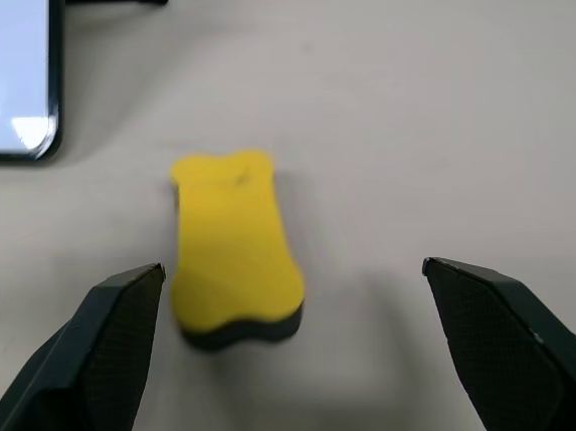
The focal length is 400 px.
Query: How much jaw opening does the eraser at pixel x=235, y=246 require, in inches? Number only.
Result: 1.2
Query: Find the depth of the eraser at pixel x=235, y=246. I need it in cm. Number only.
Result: 11.4
